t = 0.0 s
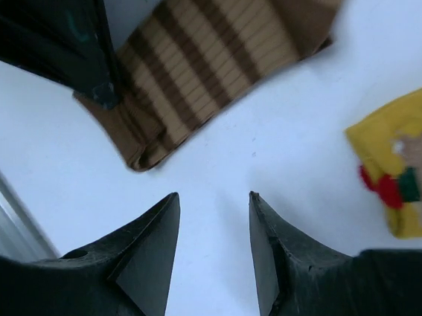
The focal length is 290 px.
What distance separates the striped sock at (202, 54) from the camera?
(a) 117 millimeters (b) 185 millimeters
(b)

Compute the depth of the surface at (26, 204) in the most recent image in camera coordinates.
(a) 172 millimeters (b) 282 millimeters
(b)

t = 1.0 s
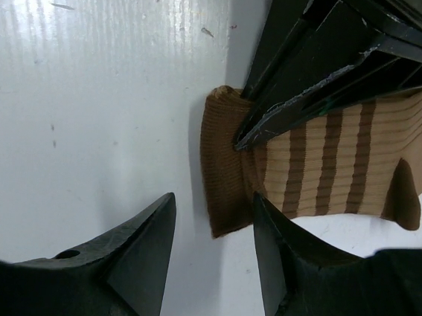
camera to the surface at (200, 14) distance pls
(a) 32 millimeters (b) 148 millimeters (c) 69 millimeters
(b)

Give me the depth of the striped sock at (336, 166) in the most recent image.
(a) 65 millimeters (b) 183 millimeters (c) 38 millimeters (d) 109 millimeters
(b)

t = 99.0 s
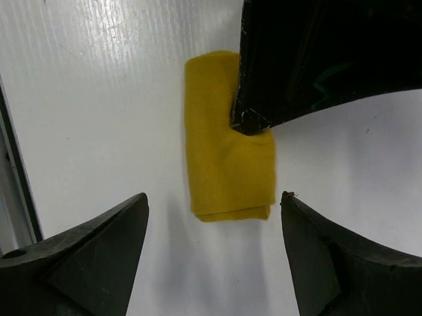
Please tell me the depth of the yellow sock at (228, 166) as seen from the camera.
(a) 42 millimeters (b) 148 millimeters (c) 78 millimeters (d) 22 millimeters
(b)

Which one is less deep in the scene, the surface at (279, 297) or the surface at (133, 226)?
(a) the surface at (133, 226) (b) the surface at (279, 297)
(a)

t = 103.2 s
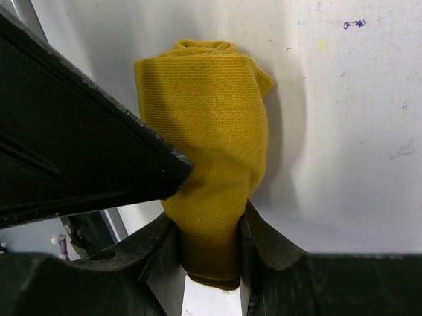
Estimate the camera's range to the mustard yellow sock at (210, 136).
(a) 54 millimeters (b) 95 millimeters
(b)

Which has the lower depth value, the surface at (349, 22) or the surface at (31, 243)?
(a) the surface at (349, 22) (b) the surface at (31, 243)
(a)

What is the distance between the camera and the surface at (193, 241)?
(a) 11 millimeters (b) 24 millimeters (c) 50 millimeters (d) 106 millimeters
(d)

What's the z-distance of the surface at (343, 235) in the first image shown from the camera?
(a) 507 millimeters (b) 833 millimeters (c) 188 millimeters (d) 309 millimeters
(c)

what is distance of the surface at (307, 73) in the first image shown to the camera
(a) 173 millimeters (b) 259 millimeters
(a)

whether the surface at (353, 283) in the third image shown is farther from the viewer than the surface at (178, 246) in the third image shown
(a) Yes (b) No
(b)

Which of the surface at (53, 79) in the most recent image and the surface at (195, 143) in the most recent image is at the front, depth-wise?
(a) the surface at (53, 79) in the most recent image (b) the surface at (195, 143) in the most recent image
(a)

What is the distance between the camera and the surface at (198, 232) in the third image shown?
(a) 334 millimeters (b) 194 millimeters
(b)

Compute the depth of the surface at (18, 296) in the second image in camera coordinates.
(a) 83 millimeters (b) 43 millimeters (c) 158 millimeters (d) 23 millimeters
(b)

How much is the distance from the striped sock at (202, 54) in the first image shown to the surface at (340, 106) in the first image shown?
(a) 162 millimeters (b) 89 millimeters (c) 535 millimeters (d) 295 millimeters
(b)

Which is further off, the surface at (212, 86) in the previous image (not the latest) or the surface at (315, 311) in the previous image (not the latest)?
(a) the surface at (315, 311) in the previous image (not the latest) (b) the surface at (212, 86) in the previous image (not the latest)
(b)

